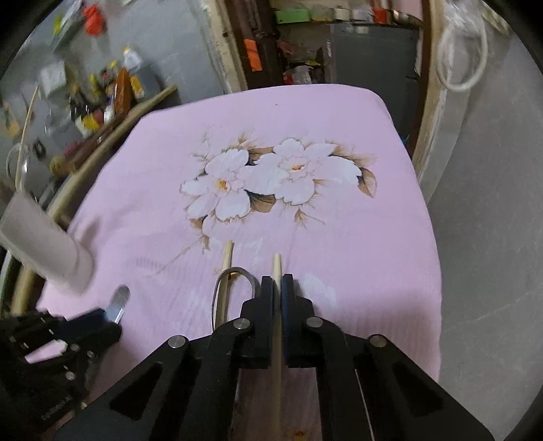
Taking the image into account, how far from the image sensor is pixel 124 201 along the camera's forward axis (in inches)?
8.53

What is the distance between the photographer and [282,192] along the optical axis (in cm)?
16.9

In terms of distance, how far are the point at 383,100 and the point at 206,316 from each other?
1.152m

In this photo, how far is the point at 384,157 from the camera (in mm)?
169

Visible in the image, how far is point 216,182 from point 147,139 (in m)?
0.227

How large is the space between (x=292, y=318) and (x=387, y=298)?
0.063 m

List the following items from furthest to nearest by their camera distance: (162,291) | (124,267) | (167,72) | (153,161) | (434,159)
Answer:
1. (434,159)
2. (167,72)
3. (153,161)
4. (124,267)
5. (162,291)

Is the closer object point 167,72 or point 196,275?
point 196,275

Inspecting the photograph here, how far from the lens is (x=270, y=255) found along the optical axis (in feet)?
0.450

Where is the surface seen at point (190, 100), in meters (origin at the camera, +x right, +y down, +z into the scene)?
(-0.317, -0.494, 0.649)

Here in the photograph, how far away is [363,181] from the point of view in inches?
6.22

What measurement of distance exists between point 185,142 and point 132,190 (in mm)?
98

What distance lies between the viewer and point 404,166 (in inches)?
6.31

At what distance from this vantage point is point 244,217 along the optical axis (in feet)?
0.527

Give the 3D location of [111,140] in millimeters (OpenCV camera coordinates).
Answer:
(-443, -243, 406)

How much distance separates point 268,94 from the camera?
28.3cm

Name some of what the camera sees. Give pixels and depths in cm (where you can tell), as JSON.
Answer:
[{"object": "wooden chopstick", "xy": [277, 272], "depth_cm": 12.5}, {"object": "grey floor", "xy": [492, 237]}, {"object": "steel peeler", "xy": [234, 277], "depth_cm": 13.2}]

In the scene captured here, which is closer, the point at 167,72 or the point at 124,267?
the point at 124,267
